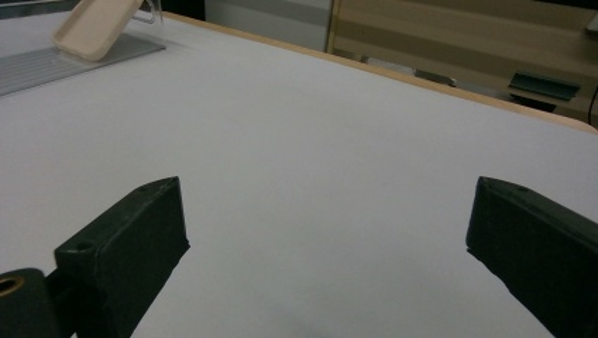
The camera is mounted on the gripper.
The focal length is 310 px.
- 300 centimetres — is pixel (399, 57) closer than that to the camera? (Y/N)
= Y
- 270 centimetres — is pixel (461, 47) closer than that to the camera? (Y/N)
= Y
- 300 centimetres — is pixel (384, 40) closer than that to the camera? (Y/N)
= Y
